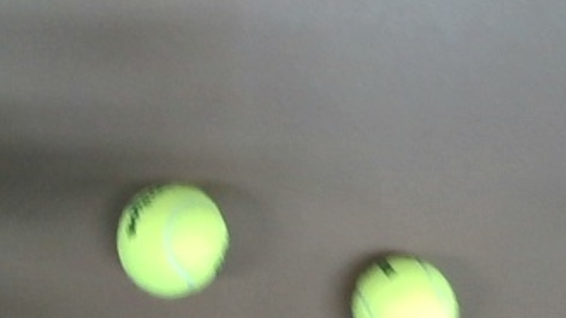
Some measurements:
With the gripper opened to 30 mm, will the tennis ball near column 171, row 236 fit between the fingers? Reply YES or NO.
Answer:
NO
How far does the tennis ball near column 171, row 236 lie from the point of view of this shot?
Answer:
About 0.384 m
